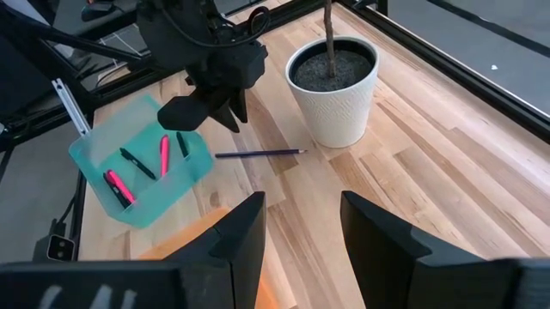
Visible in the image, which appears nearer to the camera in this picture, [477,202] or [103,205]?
[477,202]

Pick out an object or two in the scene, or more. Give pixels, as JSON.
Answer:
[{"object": "white plant pot", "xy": [333, 86]}]

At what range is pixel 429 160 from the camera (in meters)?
0.420

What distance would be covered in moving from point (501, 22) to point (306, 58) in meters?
2.201

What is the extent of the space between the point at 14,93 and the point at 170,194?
316.1cm

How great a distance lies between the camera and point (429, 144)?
17.13 inches

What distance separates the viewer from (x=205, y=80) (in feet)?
1.141

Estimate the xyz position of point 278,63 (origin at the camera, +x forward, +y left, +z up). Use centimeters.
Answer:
(66.7, 0.3, 21.9)

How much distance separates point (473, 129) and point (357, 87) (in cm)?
22.2

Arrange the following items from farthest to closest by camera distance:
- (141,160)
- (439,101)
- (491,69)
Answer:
(491,69)
(141,160)
(439,101)

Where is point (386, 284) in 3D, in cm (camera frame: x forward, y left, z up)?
(7.1, -2.7, -3.3)

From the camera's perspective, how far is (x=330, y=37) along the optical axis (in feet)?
1.172

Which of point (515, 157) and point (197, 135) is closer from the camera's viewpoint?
point (515, 157)

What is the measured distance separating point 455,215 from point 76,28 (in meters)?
1.261

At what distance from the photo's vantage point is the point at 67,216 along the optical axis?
0.511 metres

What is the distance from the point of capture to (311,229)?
39.9 centimetres

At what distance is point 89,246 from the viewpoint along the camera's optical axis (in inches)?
18.73

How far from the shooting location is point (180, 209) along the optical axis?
1.562 ft
